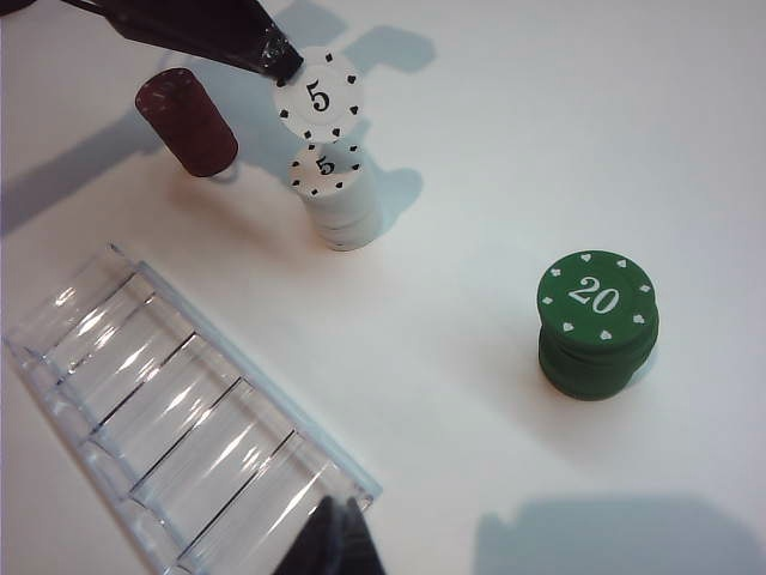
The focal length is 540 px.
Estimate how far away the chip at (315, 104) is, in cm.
23.4
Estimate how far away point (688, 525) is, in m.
0.20
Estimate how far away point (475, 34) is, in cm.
36.6
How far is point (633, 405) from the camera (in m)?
0.23
